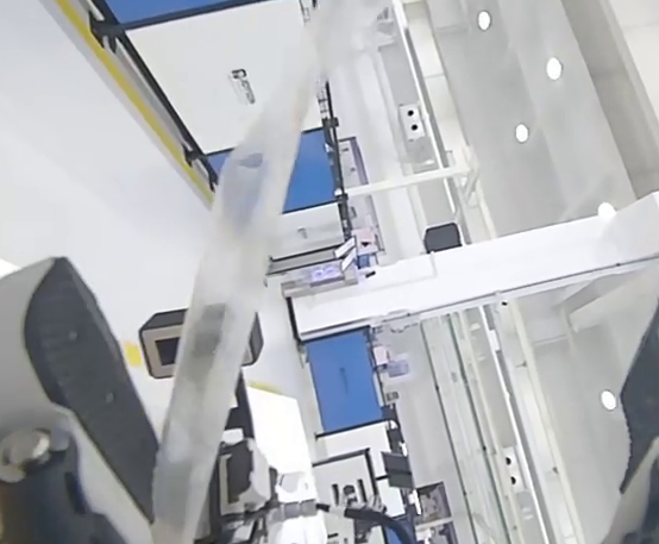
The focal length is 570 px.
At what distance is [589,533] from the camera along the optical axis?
25.738ft

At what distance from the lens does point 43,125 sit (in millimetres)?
2188

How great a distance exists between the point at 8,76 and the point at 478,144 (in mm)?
7726

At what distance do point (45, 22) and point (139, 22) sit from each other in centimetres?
67.2

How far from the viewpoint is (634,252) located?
6.58 meters

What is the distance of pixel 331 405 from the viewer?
7.76 meters

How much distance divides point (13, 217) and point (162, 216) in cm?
154.0

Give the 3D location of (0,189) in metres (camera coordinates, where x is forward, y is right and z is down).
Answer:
(1.811, -1.021, -0.256)

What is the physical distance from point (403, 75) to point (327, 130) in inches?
198.97

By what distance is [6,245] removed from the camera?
1780mm

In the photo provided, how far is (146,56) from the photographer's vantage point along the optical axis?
127.19 inches

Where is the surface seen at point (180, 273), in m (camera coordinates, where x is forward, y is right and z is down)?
(3.528, -0.900, 0.006)

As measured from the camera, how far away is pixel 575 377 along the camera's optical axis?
825.3 centimetres

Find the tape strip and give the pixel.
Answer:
[248, 207]

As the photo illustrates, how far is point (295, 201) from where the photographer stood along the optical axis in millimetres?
5452
